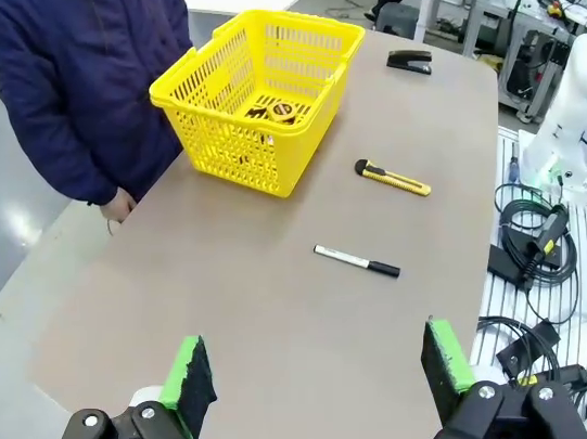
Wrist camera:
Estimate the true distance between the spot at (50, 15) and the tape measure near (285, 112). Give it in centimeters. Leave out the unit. 50.1
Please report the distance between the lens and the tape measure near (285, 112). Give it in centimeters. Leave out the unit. 78.0
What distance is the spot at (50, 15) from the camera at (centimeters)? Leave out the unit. 53.0
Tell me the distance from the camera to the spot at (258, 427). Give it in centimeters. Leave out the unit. 45.0
